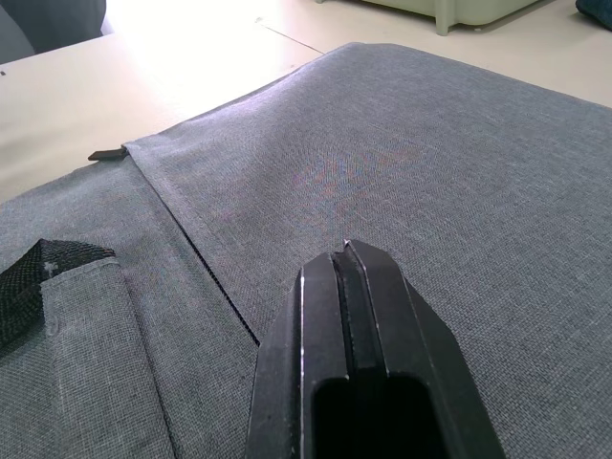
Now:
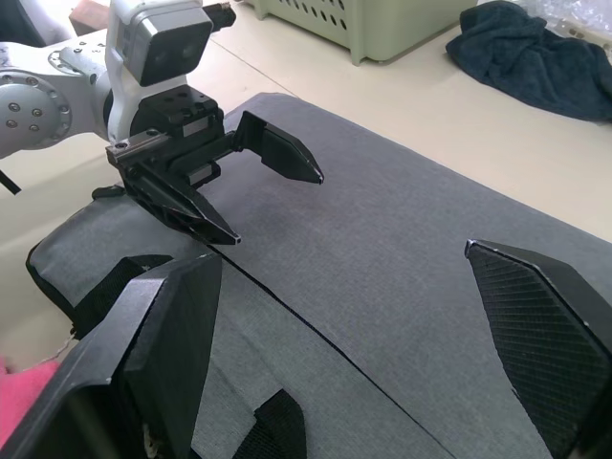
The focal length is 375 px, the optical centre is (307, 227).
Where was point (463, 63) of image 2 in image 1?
[607, 18]
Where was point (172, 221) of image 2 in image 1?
moved
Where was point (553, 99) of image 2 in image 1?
out of view
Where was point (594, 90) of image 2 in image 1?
out of view
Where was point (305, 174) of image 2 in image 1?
moved
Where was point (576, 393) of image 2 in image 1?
on the gripper
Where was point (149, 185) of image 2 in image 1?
moved
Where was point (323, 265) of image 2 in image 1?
hidden
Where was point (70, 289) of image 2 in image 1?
out of view
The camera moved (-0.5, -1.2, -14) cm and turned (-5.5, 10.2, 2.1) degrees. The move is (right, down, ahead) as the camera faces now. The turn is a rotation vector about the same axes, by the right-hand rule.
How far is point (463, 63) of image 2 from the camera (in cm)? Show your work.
In image 1: (607, 18)
Lens distortion: small
Corrected for the turn = (607, 18) rotated by (5.5, -10.2, -2.1) degrees = (516, -13)
Parallax in y = -13 - 63 = -76 px
Pixels from centre = -13 - 227 = -240 px
Depth = (focal length × move down - pixels from centre × move ahead) / parallax = (375 × (-1.2) - (-240) × (-14)) / (-76) = (-450 - 3360) / (-76) = -3810 / (-76) = 50.1 cm
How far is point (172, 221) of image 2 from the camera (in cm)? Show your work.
In image 1: it moved, so can't triangulate
Depth ≈ 21.7 cm
